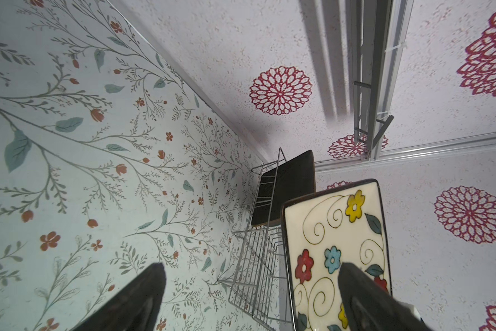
### The flowered squarish plate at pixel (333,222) closer than 10 centimeters to the fingertips?
no

